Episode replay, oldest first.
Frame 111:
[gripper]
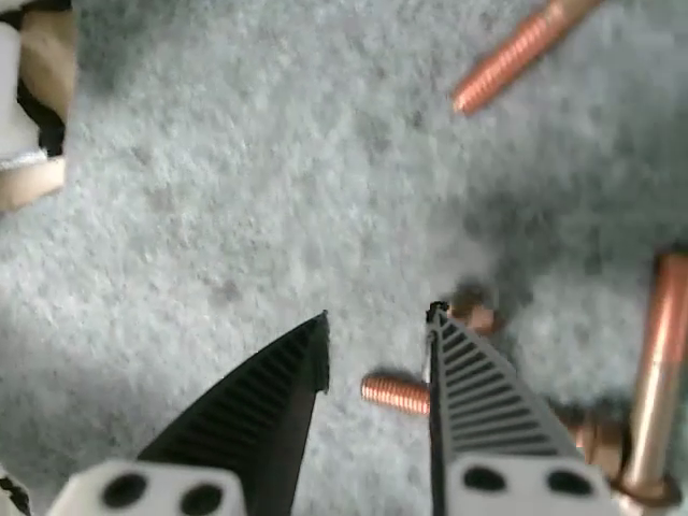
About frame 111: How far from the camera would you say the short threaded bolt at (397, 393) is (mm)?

151 millimeters

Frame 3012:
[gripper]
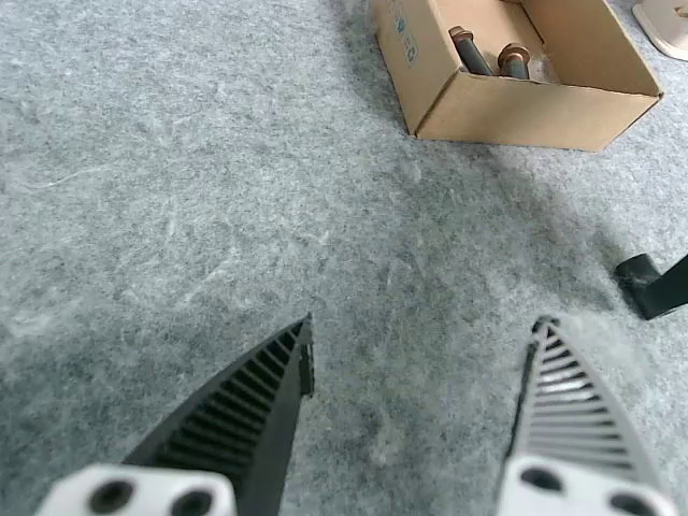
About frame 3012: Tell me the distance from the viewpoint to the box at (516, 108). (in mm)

267 millimeters

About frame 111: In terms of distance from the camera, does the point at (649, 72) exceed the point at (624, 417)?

no

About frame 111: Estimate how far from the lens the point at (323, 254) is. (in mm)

151 millimeters

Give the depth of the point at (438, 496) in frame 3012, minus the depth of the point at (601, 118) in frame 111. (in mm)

67 millimeters

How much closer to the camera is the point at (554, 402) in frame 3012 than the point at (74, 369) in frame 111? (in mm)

115 millimeters

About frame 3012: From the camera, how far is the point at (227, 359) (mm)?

181 millimeters

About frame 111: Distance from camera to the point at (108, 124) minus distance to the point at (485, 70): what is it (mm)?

49 millimeters

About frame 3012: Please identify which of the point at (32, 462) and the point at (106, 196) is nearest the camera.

the point at (32, 462)

